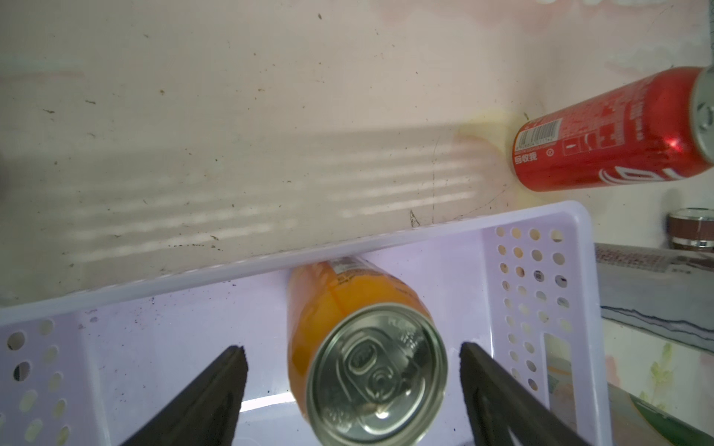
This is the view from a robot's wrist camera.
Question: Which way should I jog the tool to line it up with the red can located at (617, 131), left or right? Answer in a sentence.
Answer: To bring the tool in line with the red can located at (617, 131), nudge it right.

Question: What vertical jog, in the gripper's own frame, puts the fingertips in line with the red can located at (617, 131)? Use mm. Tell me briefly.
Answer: The gripper should go 61 millimeters up.

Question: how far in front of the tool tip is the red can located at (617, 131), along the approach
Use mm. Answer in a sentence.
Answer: Only counting the approach direction, the red can located at (617, 131) is forward of the fingertip plane by 105 millimeters.

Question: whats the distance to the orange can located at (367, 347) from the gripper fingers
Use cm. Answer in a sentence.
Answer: Measured at the fingertips, my distance to the orange can located at (367, 347) is 1 centimeter.

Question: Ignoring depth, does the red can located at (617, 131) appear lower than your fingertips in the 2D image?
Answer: No.

